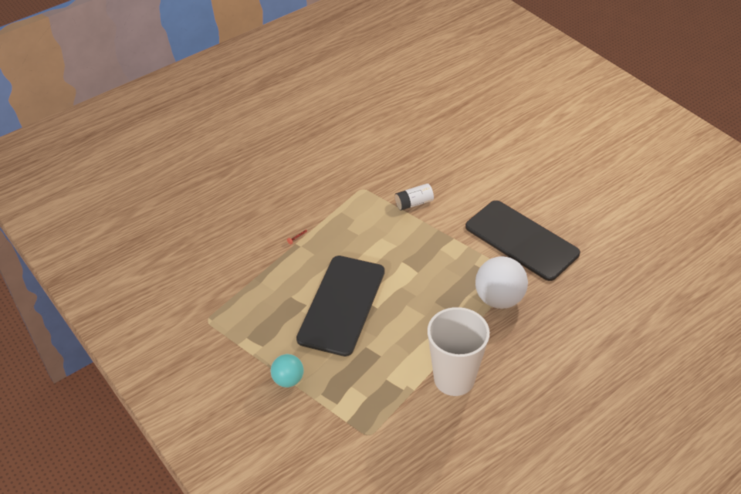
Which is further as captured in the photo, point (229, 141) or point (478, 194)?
point (229, 141)

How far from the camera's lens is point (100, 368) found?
1.153m

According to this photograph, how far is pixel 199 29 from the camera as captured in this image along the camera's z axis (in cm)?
156.9

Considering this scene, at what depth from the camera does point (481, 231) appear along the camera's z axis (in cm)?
128.2

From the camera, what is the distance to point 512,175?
4.496 ft

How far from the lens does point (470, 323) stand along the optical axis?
1.087m

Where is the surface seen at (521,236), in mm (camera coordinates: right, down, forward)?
(208, -14, 1274)

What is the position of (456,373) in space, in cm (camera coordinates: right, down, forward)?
(9.9, 14.5, 106.4)

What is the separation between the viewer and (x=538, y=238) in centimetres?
127.2

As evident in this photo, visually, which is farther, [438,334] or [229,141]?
[229,141]

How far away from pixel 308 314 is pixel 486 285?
23.0cm

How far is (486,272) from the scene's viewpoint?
3.816 feet

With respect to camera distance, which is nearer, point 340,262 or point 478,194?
point 340,262

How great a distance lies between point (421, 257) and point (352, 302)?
125 millimetres

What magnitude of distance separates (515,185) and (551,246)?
0.443 ft

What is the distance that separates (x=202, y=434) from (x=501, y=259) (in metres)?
0.425

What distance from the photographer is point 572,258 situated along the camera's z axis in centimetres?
124.6
